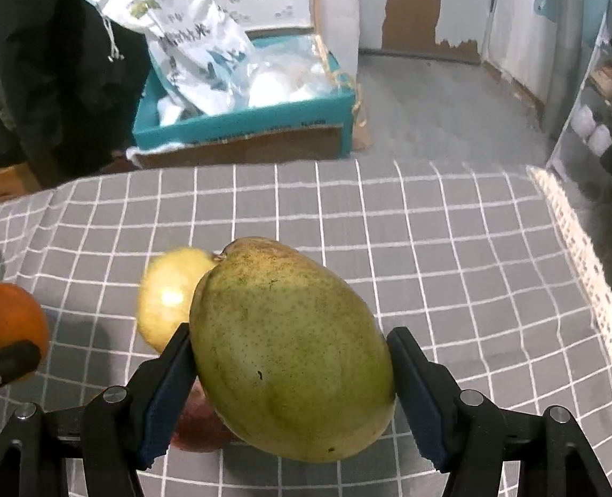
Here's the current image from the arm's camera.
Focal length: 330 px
camera-to-surface at (x=547, y=136) distance:
1.05 metres
foreground pick, the green mango @ (x=292, y=351) vs the surface at (x=349, y=218):
the green mango @ (x=292, y=351)
nearer the camera, the surface at (x=68, y=214) or the surface at (x=397, y=33):
the surface at (x=68, y=214)
